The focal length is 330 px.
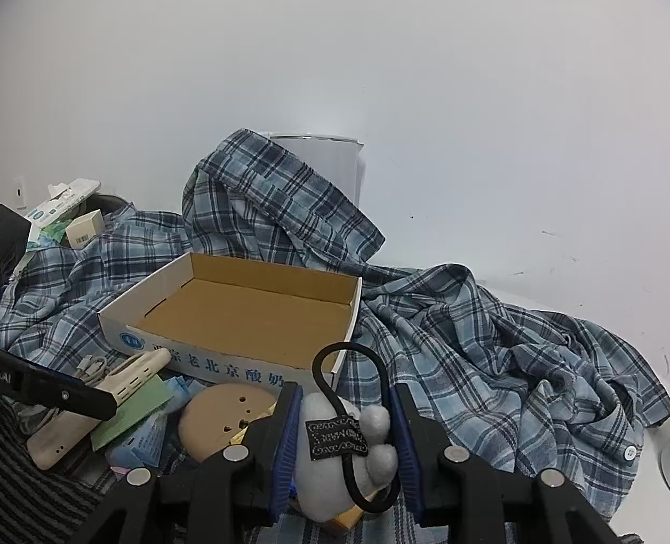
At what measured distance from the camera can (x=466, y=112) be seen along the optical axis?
0.453 m

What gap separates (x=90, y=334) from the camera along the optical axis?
280mm

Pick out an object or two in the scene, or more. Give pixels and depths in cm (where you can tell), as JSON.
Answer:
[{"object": "cardboard tray", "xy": [216, 345]}, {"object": "grey plush toy", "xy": [337, 453], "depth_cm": 8.8}, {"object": "plaid shirt", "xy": [503, 367], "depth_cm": 27.8}]

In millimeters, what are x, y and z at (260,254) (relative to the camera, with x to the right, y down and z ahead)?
(-101, -25, 438)

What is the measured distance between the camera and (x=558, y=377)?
0.215 meters

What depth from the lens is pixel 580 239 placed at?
48.0cm

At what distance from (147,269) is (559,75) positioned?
0.738 m

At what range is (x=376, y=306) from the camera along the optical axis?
378 mm

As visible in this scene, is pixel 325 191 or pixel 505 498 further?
pixel 325 191

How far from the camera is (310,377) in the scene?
0.234 meters

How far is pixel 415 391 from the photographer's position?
23.8 centimetres

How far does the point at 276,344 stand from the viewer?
0.321 m

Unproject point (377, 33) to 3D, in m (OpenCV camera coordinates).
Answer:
(0.065, -0.392, 0.427)

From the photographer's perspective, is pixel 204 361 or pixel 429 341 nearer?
pixel 204 361

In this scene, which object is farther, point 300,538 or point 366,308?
point 366,308

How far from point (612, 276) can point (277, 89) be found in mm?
721

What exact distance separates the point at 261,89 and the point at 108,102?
0.384 m
